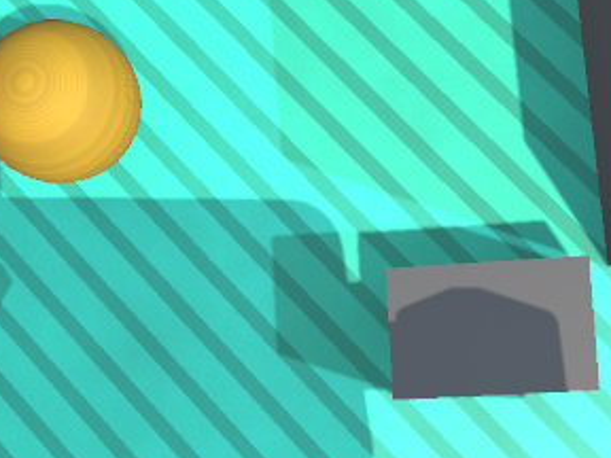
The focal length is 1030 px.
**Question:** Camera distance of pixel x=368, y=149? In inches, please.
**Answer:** ~12.3 inches

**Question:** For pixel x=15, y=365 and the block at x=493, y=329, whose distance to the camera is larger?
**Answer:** pixel x=15, y=365

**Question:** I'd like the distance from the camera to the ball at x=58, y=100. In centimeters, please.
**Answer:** ~28.2 centimeters

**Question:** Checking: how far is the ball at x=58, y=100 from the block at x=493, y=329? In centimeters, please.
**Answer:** ~13.2 centimeters

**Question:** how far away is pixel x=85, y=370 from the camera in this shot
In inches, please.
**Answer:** ~12.6 inches

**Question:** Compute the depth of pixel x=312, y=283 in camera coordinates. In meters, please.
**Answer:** ~0.311 meters

